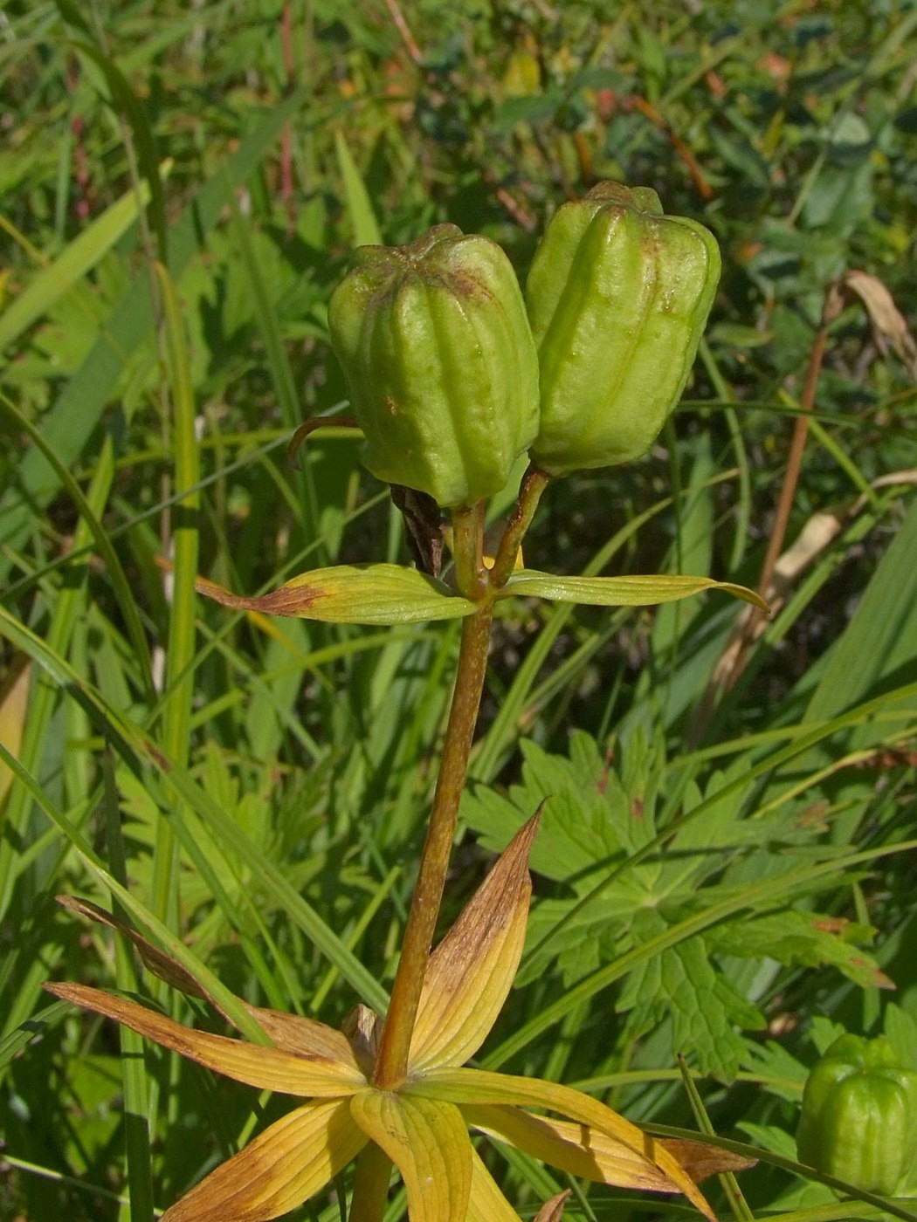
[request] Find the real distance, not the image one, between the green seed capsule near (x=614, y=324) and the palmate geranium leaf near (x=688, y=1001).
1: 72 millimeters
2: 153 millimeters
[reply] 2: 153 millimeters
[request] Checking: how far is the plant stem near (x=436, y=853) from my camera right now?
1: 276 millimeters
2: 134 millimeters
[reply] 1: 276 millimeters
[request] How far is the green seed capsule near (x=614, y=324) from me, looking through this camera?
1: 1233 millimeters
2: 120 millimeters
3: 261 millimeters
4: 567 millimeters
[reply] 3: 261 millimeters
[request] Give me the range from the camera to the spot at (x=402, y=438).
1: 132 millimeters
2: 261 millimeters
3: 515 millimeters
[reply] 2: 261 millimeters
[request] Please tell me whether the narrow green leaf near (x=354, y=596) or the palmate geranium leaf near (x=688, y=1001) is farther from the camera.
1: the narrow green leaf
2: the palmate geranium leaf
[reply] 2: the palmate geranium leaf
